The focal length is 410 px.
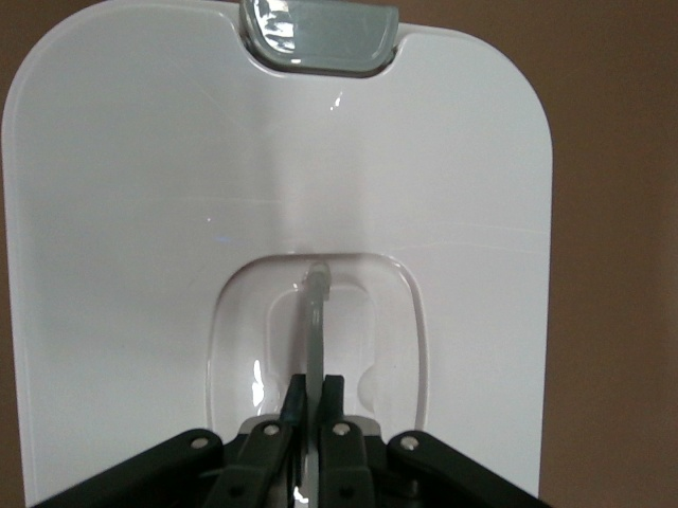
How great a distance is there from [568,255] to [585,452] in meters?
0.214

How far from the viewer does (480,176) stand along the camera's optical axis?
0.221 m

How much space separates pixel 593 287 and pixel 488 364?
0.258 meters

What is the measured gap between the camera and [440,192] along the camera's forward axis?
0.219 m

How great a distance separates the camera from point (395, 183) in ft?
0.703

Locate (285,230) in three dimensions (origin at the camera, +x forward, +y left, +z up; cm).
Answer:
(20.3, 2.8, 1.4)

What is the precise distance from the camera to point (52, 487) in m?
0.172

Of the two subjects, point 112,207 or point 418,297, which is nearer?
point 112,207

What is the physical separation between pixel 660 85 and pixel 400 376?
1.386 feet

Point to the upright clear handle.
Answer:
(316, 318)

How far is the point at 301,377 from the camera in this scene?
0.521 feet

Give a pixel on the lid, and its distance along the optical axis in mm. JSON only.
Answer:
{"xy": [138, 212], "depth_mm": 176}

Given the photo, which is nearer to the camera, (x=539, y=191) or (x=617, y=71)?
(x=539, y=191)

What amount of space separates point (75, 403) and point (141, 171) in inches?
4.03

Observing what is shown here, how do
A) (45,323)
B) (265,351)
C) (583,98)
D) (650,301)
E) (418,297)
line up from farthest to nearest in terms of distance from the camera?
(650,301) → (583,98) → (418,297) → (265,351) → (45,323)

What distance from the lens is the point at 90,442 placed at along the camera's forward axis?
0.572 feet

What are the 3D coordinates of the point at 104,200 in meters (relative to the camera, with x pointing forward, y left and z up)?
(0.171, 0.100, 0.024)

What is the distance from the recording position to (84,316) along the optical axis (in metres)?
0.173

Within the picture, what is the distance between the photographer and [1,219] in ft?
0.561
